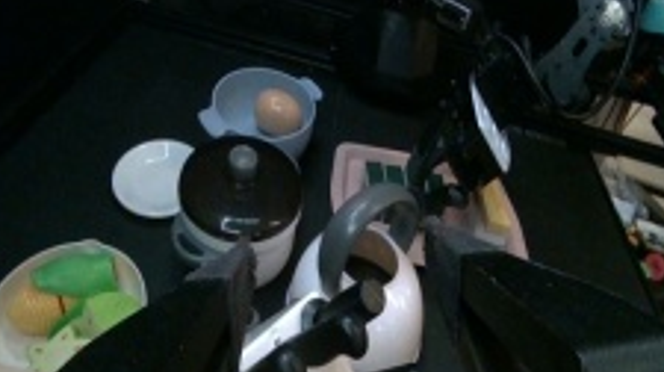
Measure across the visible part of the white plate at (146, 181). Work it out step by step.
Physical span ≈ 7.8 cm
Opposite edges: (140, 215), (156, 140)
Span in pixels = √((156 - 140)² + (215 - 140)²) = 77 px
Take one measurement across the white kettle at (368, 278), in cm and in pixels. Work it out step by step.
Physical span ≈ 9.5 cm
Opposite edges: (292, 283), (416, 276)
Span in pixels = √((416 - 292)² + (283 - 276)²) = 124 px
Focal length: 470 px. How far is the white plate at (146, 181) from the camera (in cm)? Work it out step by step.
Distance from the camera = focal length × physical span / span in pixels = 470 × 7.8 / 77 = 47.6 cm
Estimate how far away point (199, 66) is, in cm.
59.6
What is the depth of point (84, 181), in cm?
44.2
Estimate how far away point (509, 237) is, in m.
0.476
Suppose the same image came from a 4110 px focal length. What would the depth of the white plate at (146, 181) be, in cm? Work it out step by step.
Distance from the camera = focal length × physical span / span in pixels = 4110 × 7.8 / 77 = 416.3 cm
